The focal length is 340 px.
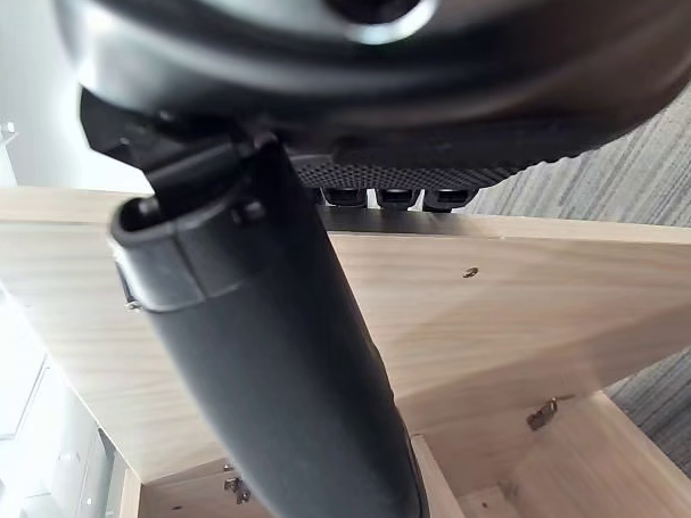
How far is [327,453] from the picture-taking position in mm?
61

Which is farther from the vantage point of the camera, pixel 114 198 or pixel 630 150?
pixel 630 150

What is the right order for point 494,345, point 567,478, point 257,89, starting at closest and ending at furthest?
point 257,89
point 494,345
point 567,478

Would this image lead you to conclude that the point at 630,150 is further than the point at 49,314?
Yes

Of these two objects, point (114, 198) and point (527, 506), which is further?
point (527, 506)

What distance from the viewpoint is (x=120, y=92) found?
4.6 centimetres

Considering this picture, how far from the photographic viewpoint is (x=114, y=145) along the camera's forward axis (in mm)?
50

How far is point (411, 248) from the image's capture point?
14.6 centimetres

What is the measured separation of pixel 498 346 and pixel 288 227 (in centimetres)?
26.0

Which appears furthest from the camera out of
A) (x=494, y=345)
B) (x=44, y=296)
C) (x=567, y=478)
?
(x=567, y=478)

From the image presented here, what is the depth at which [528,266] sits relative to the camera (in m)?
0.177

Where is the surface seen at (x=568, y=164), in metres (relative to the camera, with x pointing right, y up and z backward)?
(0.503, 0.213, -0.772)

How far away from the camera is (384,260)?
146 millimetres

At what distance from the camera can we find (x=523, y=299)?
0.207 meters

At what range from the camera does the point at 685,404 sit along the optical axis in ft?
1.886

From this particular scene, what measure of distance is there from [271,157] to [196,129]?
0.035 feet

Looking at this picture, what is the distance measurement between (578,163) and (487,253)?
30.20 inches

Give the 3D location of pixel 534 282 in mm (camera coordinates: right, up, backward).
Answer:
(106, -13, -192)

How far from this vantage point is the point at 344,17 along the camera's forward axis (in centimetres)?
3.8

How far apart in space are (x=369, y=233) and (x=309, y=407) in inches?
3.38

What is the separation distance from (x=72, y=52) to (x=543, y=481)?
2.641 ft

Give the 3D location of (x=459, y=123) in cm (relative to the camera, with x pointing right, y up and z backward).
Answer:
(1.7, 2.0, -5.1)

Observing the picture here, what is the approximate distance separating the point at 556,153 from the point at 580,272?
177 mm
